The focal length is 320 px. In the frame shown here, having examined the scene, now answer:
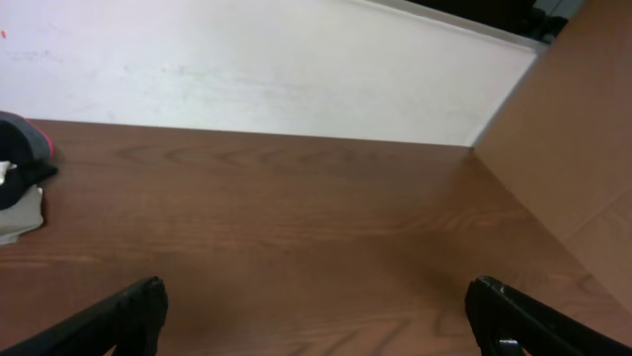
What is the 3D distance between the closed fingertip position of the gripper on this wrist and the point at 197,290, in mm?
456

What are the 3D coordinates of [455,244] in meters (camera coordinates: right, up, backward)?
(0.324, -0.155, -0.754)

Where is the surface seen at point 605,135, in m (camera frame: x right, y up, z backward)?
(0.737, 0.110, -0.814)

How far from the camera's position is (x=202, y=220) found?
58.6 centimetres

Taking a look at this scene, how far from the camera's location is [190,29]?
2.034 feet

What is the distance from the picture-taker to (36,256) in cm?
45.3

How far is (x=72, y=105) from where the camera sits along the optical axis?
64.8cm

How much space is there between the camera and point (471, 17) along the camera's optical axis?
2.852ft

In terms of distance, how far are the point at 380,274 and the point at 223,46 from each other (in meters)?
0.558

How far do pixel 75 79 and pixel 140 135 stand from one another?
6.01 inches

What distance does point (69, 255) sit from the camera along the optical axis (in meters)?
0.468

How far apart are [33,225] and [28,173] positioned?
0.257 feet

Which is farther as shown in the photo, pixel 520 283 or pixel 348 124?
pixel 348 124

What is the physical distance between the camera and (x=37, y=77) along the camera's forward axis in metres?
0.595

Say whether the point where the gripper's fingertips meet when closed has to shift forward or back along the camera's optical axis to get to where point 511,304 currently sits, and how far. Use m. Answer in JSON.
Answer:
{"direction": "back", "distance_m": 0.020}

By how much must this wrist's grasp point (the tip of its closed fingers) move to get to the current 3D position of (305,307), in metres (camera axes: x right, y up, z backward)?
(-0.020, -0.176, -0.428)

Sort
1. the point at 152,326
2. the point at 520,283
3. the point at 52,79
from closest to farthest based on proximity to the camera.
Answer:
the point at 152,326
the point at 52,79
the point at 520,283

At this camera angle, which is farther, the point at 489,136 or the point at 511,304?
the point at 489,136

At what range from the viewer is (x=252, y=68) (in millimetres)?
713

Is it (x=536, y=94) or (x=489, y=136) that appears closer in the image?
(x=536, y=94)

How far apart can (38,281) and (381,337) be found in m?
0.508

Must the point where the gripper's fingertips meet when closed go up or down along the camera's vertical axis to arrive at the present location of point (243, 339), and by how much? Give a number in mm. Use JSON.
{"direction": "down", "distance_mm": 197}

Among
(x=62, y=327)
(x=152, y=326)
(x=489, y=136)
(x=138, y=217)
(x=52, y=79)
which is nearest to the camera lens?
(x=62, y=327)

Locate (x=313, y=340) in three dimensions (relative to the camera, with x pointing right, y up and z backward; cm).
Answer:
(-0.8, -24.7, -48.8)

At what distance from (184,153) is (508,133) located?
3.237 ft

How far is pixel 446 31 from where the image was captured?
31.68 inches

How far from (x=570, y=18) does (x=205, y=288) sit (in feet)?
3.827
